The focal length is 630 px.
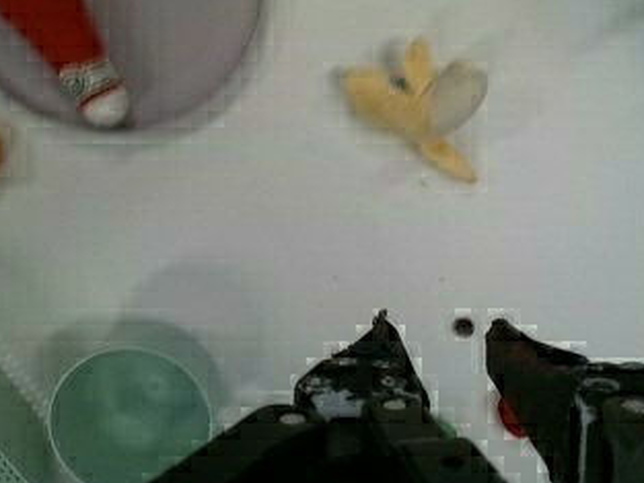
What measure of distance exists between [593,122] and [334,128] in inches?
8.65

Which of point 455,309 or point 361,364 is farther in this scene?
point 455,309

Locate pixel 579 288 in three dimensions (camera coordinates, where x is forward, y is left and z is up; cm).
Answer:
(52.5, -21.2, -3.9)

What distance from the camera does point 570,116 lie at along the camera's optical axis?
53.9 centimetres

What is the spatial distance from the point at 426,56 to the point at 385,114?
2.34 inches

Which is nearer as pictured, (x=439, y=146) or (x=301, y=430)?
(x=301, y=430)

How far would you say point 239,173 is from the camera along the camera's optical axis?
0.540 meters

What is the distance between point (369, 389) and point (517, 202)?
1.450ft

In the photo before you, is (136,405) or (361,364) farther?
(136,405)

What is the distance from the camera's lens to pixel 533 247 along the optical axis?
0.529m

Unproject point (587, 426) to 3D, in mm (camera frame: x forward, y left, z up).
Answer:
(123, -51, -36)

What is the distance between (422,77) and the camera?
0.533m

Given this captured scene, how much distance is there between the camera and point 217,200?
54.0cm

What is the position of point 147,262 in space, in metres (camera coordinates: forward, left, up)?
(0.542, 0.149, -0.017)

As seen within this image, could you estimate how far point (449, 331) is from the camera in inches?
20.73

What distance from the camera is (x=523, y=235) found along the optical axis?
1.742 feet

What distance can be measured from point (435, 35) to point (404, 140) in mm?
96

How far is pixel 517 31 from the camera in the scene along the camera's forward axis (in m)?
0.546

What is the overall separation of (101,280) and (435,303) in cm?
28.2

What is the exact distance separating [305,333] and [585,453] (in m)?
0.411

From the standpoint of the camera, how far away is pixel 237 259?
1.766 ft
